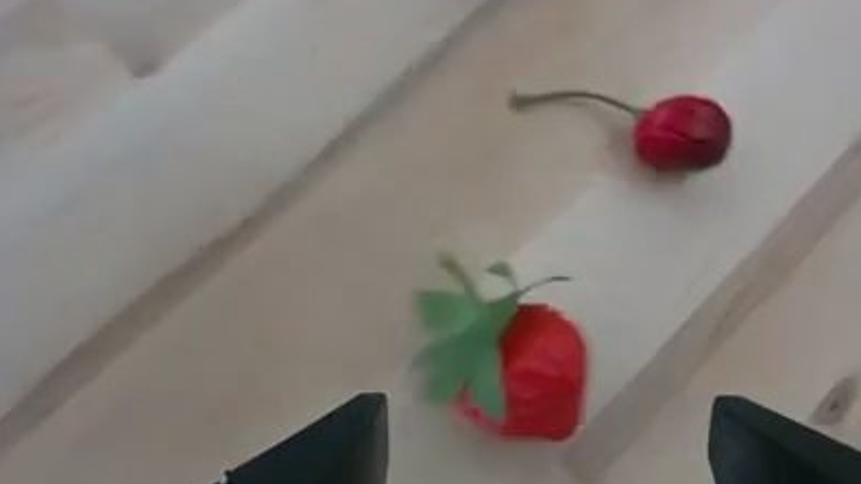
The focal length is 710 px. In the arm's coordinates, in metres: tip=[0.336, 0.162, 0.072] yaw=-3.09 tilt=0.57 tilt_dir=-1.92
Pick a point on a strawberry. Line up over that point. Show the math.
Strawberry: at (515, 365)
Where the gripper would land: (485, 426)
Gap right in the image ≈ 0.006 m
Gap up in the image ≈ 0.013 m
Image right, in the arm's axes = (cos(yaw), sin(yaw)) = (cos(-3.09), sin(-3.09)) = (-0.999, -0.052)
Image up, in the arm's axes = (-sin(yaw), cos(yaw)) = (0.052, -0.999)
Move = gap right × image right + gap up × image up = 0.006 × (-0.999, -0.052) + 0.013 × (0.052, -0.999) = (-0.005, -0.013) m
New position = tip + move = (0.336, 0.162) + (-0.005, -0.013) = (0.331, 0.149) m
Distance to move = √((-0.005)² + (-0.013)²) = 0.014 m
Lined up before moving (within 0.02 m)? 0.014 < 0.02, so yes
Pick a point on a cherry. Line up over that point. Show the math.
Cherry: at (678, 131)
Where the gripper would land: (485, 426)
Gap right in the image ≈ 0.050 m
Gap up in the image ≈ 0.073 m
Image right, in the arm's axes = (cos(yaw), sin(yaw)) = (cos(-3.09), sin(-3.09)) = (-0.999, -0.052)
Image up, in the arm's axes = (-sin(yaw), cos(yaw)) = (0.052, -0.999)
Move = gap right × image right + gap up × image up = 0.050 × (-0.999, -0.052) + 0.073 × (0.052, -0.999) = (-0.046, -0.076) m
New position = tip + move = (0.336, 0.162) + (-0.046, -0.076) = (0.290, 0.086) m
Distance to move = √((-0.046)² + (-0.076)²) = 0.089 m
Lined up before moving (within 0.02 m)? 0.089 ≥ 0.02, so no
